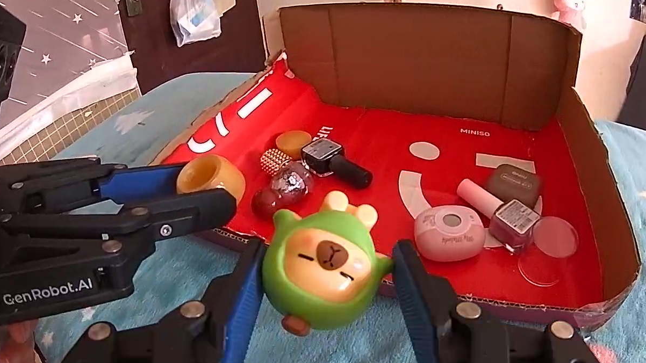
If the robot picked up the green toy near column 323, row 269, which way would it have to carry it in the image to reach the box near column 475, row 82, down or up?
up
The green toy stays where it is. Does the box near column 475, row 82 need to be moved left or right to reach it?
left
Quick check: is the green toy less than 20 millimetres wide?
no
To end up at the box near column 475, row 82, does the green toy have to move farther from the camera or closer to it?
farther
